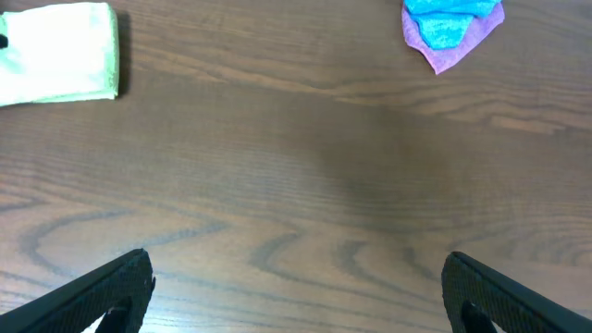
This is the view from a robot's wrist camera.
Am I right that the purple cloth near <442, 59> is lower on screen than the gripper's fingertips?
no
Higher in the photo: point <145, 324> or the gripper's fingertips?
the gripper's fingertips
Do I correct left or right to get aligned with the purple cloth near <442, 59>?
right
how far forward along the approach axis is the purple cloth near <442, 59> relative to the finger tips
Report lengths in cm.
39.1 cm
